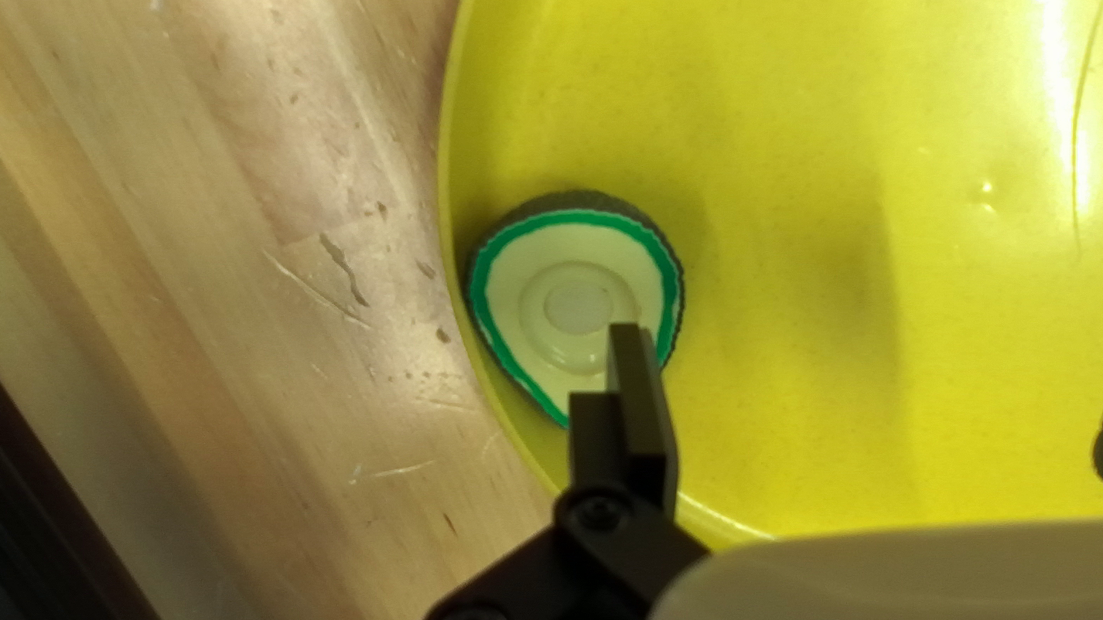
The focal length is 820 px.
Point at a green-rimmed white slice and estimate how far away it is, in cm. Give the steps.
Location: (573, 270)
Opposite edges: (489, 348), (665, 239)
Size in the image = sqrt((665 - 489)**2 + (348 - 239)**2) = 207 px
Actual size ~ 4.9 cm
Depth = focal length * actual size / size in the image = 820 * 4.9 / 207 = 19.4 cm
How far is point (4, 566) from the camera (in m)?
0.20
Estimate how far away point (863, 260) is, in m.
0.20
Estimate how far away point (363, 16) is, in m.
0.19
